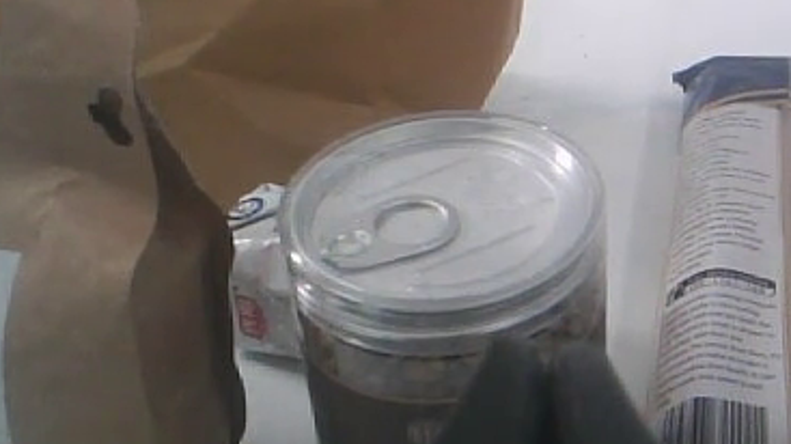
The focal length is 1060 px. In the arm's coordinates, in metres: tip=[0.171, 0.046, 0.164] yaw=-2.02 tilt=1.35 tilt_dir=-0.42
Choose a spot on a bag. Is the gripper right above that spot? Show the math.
Bag: pixel (54, 393)
Spot straight below the gripper: below the picture
Gap right in the picture ≈ -0.121 m
Gap up in the picture ≈ 0.094 m
Picture right, in the arm's axes = (cos(yaw), sin(yaw)) = (cos(-2.02), sin(-2.02)) = (-0.434, -0.901)
Picture up, in the arm's axes = (-sin(yaw), cos(yaw)) = (0.901, -0.434)
Move = gap right · picture right + gap up · picture up = -0.121 · (-0.434, -0.901) + 0.094 · (0.901, -0.434) = (0.137, 0.068) m
Target = tip + move = (0.171, 0.046) + (0.137, 0.068) = (0.308, 0.114) m
Length of the move = √(0.137² + 0.068²) = 0.153 m
Lined up (within 0.02 m)? 0.153 ≥ 0.02, so no
